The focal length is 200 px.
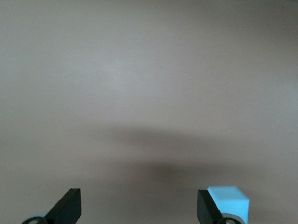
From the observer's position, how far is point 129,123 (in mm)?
402

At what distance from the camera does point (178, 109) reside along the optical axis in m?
0.40

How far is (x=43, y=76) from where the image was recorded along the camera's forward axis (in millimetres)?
391

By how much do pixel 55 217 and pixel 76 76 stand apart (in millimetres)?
321

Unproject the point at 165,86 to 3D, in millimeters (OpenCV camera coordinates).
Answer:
(33, -50, 399)

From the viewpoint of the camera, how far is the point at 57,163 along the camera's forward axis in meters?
0.40

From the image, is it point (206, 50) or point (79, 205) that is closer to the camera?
point (79, 205)

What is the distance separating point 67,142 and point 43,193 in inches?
4.63

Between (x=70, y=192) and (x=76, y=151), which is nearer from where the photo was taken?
(x=70, y=192)

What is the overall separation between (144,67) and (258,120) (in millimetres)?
259

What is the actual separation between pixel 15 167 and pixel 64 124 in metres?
0.13

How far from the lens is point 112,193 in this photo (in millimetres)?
410

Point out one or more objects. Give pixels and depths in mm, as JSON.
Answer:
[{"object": "blue block", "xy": [230, 200], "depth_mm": 349}]

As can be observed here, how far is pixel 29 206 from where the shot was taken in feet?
1.33

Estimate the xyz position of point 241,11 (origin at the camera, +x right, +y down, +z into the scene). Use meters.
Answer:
(0.183, -0.198, 0.394)

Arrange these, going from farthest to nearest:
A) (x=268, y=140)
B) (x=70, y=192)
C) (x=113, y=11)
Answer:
(x=268, y=140) > (x=113, y=11) > (x=70, y=192)

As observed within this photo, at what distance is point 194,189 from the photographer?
0.41m

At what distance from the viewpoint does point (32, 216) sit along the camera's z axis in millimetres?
408
